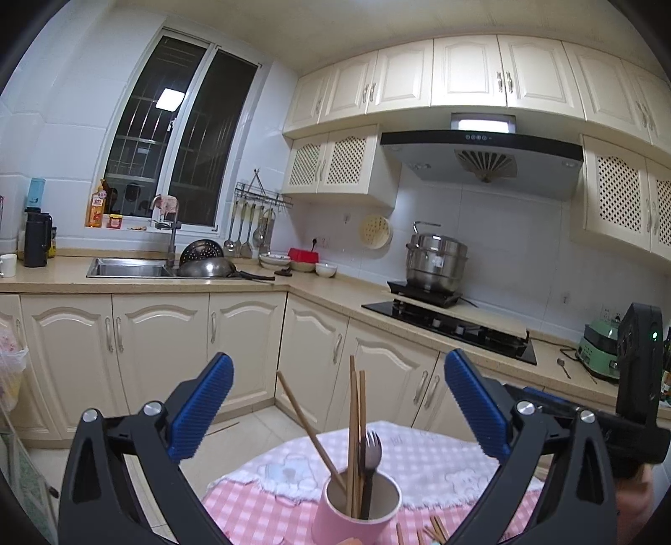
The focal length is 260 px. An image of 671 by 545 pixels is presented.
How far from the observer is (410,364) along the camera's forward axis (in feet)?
2.919

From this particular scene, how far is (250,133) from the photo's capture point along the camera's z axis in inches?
57.76

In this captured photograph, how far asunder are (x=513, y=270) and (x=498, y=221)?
0.898ft

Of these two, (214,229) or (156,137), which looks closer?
(156,137)

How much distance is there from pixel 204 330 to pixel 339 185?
1.064 metres

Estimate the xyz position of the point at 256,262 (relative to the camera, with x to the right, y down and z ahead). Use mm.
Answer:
(-567, -129, 1742)

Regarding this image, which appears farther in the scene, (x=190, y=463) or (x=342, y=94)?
(x=342, y=94)

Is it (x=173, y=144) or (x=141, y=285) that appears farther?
(x=173, y=144)

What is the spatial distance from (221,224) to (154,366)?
1031mm

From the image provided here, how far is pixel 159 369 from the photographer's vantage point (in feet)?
2.756

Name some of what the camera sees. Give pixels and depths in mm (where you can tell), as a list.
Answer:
- pink cup [342,525]
- tabletop [440,465]: 341 mm
- sink [126,268]: 879 mm
- dark fork [371,457]: 231 mm
- steel steamer pot [436,260]: 1040 mm

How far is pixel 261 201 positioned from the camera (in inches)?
65.96

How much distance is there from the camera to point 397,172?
4.876 ft

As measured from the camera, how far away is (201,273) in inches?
42.58

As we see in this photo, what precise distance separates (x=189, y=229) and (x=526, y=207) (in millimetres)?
1948

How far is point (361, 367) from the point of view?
1.027 m

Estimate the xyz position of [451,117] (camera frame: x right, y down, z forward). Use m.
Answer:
(0.531, -0.769, 0.951)

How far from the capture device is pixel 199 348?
98.3cm
